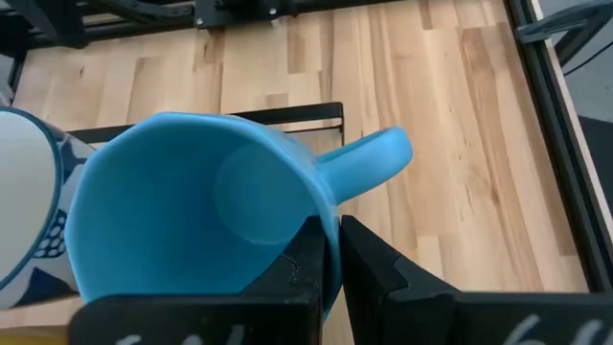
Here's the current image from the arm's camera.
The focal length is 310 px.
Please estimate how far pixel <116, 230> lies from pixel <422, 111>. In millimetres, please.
367 millimetres

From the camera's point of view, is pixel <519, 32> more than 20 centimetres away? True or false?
true

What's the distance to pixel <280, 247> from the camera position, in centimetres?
15.7 centimetres

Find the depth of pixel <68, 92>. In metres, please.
0.480 metres

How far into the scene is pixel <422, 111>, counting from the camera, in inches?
15.4 inches

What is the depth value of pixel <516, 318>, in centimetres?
3.5 centimetres

